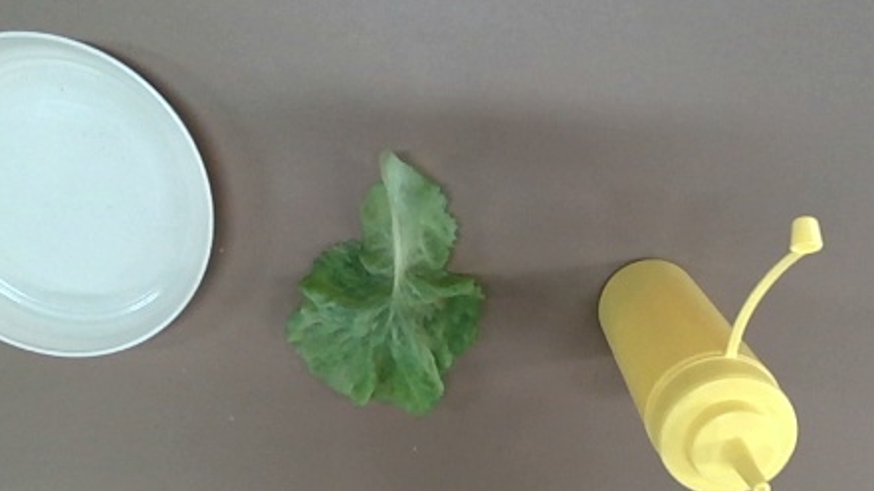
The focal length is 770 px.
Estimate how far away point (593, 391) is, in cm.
51.4
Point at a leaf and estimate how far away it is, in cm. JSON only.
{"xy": [385, 303], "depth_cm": 47.4}
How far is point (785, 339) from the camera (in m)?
0.498
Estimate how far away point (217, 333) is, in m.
0.506
